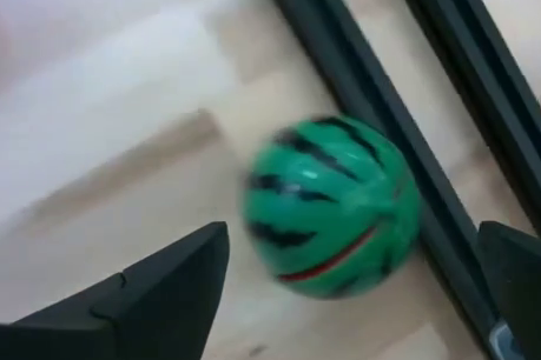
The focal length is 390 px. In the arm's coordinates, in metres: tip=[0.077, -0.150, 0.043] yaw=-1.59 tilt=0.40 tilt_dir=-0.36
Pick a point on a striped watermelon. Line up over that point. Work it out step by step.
Striped watermelon: pixel (331, 198)
Going straight down, the gripper lands at: (362, 236)
Offset right in the image ~ -0.009 m
Offset up in the image ~ 0.012 m
Image right, in the arm's axes = (cos(yaw), sin(yaw)) = (cos(-1.59), sin(-1.59)) = (-0.019, -1.000)
Image up, in the arm's axes = (-sin(yaw), cos(yaw)) = (1.000, -0.019)
Move = offset right * image right + offset up * image up = -0.009 * (-0.019, -1.000) + 0.012 * (1.000, -0.019) = (0.012, 0.009) m
Goal = tip + move = (0.077, -0.150) + (0.012, 0.009) = (0.089, -0.141) m
Distance to move = sqrt(0.012**2 + 0.009**2) = 0.015 m
Lined up before the move (within 0.02 m)? 0.015 < 0.02, so yes
